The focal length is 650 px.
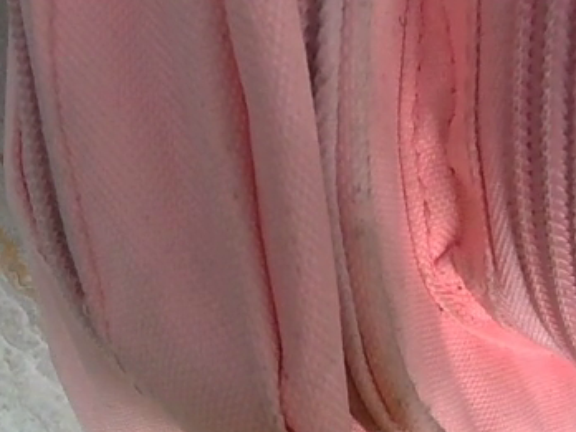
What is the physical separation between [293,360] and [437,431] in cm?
3.5

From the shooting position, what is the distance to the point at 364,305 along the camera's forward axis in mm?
82

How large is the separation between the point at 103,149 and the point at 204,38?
0.02m

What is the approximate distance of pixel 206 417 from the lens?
0.265 ft

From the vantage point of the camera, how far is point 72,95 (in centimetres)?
9.1

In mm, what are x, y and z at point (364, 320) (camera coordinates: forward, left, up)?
(83, -10, -13)

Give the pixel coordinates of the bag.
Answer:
(487,176)

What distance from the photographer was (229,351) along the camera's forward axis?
7.8 cm

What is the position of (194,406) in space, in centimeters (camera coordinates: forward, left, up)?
(8.2, 1.2, -2.4)

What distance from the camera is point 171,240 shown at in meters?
0.09

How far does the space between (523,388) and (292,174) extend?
6.1 cm

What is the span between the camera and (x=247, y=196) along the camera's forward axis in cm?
7.6

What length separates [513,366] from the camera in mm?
104

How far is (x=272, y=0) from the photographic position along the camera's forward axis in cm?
7.0

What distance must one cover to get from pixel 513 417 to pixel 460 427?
1.3 centimetres
